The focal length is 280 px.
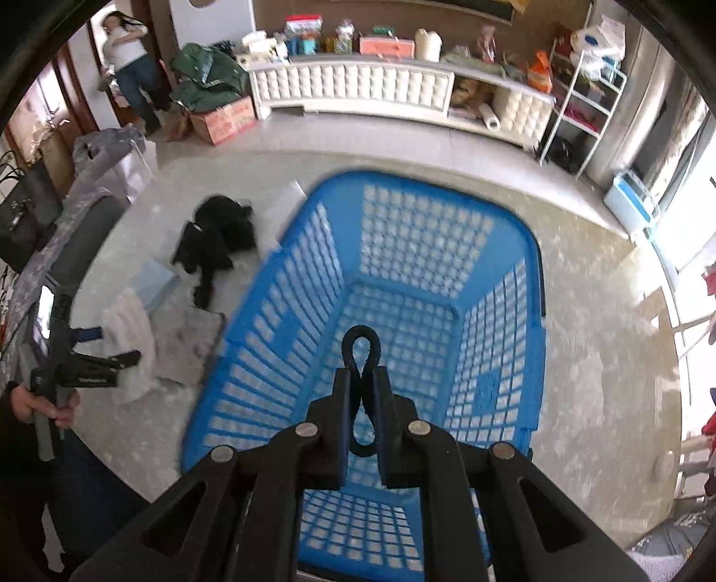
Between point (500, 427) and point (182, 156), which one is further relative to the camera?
point (182, 156)

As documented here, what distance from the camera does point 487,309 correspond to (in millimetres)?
236

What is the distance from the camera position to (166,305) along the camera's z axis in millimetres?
289

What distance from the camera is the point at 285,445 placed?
2.70 inches

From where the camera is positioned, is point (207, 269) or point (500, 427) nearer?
point (500, 427)

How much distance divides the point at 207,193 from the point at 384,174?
346 mm

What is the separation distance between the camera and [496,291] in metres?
0.226

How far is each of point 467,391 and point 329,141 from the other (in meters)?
1.331

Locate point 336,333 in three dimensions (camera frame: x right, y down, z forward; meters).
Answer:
(-0.024, 0.027, 0.269)

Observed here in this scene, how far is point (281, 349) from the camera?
19.8 centimetres

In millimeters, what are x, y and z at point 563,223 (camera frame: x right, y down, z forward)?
(354, -143, 367)

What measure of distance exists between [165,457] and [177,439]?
29 mm

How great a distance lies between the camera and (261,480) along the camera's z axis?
5.5 centimetres

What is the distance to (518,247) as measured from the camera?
189 mm

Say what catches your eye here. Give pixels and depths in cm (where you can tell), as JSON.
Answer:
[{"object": "standing person", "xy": [130, 63]}, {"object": "empty blue basket", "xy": [403, 314], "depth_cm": 28.1}, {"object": "white cabinet", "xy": [358, 90], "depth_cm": 113.6}, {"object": "blanket", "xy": [130, 327], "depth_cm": 26.2}]

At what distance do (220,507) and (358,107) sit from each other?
1642 millimetres

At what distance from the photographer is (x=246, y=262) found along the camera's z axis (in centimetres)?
31.4
